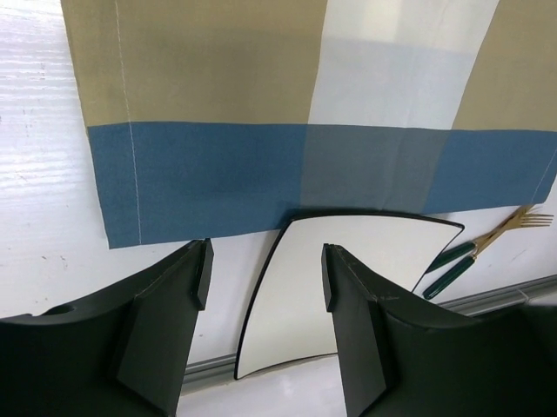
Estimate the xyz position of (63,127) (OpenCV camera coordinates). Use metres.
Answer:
(-0.128, -0.050, 0.201)

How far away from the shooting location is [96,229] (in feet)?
0.81

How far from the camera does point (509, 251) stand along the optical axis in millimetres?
484

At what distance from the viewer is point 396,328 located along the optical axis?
6.2 centimetres

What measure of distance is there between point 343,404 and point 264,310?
335mm

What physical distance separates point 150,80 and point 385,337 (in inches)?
7.67

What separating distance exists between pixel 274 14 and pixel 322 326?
0.33 metres

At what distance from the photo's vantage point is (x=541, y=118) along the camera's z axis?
1.114 feet

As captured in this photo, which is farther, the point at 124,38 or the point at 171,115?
the point at 171,115

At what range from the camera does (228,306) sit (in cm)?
34.1

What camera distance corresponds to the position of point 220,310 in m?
0.34

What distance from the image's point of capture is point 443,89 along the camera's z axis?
0.898 feet

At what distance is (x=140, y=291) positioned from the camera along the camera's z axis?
90 millimetres

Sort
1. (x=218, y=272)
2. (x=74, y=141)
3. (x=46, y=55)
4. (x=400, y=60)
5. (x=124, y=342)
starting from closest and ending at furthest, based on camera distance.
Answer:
(x=124, y=342) → (x=46, y=55) → (x=74, y=141) → (x=400, y=60) → (x=218, y=272)

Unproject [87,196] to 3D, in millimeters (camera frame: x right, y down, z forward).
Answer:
(-129, -10, 230)

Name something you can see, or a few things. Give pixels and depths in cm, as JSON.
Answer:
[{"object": "mat", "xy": [287, 104], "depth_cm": 24.0}, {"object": "plate", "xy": [300, 287], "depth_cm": 35.0}, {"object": "cutlery", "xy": [474, 252], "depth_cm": 44.2}]

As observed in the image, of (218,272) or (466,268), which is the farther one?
(466,268)

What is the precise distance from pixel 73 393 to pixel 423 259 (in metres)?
0.39
